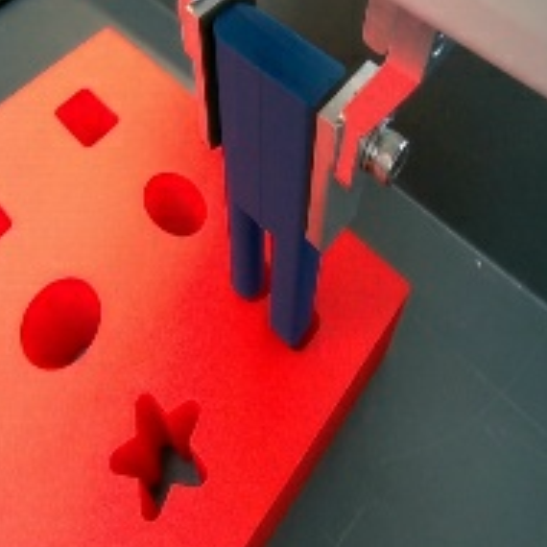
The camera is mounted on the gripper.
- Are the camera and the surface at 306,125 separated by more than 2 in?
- yes
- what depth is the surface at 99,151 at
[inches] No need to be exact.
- Approximately 9 in.
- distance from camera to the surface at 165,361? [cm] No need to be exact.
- About 19 cm.
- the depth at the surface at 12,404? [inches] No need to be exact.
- 7 in, roughly.
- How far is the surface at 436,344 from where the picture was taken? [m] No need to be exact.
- I'd say 0.25 m.
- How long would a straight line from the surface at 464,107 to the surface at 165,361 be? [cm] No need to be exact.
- Somewhere around 19 cm.
